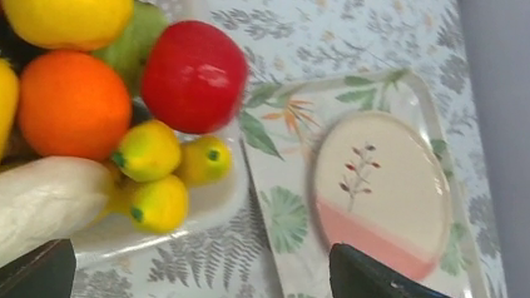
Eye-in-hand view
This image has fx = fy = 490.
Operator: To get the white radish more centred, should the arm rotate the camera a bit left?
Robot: yes
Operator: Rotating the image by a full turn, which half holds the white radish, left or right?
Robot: left
